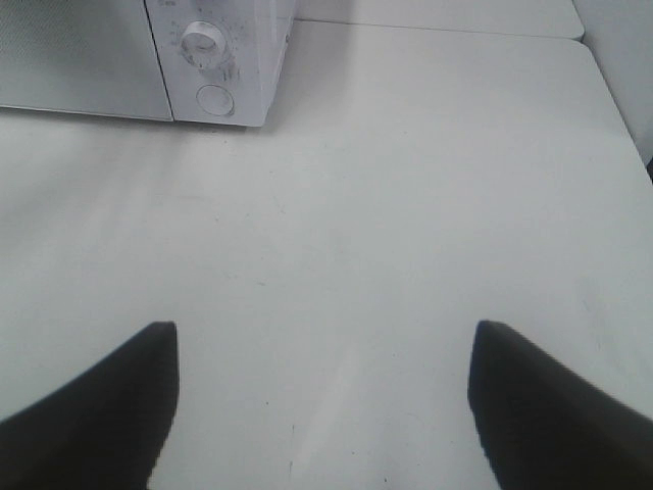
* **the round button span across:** 4cm
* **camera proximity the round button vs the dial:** the dial
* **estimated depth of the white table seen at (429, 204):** 48cm
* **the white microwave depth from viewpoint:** 47cm
